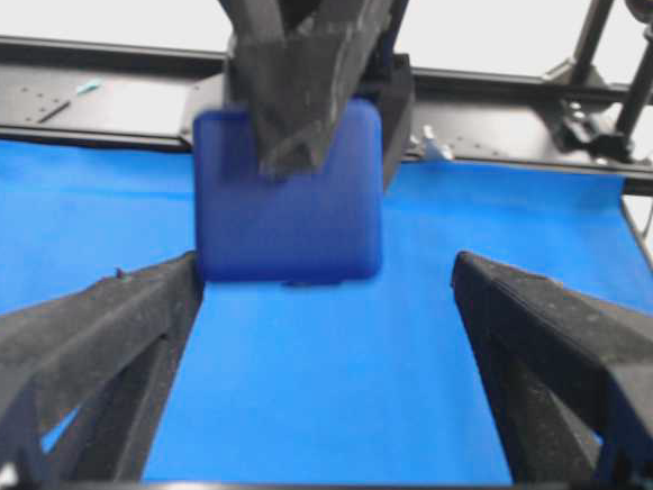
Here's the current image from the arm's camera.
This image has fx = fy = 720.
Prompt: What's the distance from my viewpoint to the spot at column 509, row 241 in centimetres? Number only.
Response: 61.1

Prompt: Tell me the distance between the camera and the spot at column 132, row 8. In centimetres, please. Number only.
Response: 88.2

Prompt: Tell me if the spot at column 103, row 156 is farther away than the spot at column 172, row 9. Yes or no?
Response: No

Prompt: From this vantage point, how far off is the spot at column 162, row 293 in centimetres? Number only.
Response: 13.8

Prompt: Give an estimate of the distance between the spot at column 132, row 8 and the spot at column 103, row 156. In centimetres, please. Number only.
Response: 33.2

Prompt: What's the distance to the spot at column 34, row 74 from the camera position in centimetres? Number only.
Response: 74.3

